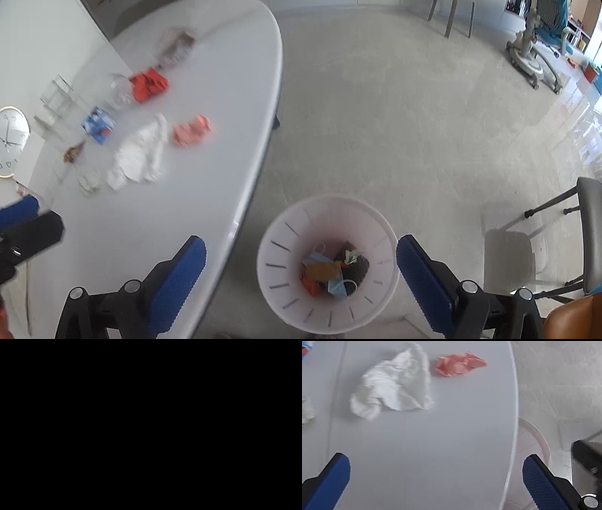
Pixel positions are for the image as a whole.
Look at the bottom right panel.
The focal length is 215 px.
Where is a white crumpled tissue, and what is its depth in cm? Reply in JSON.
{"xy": [394, 384], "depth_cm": 26.2}
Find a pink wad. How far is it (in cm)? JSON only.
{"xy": [458, 364], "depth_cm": 25.6}
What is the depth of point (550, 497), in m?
0.079
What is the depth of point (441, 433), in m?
0.245
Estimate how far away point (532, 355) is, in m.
1.229
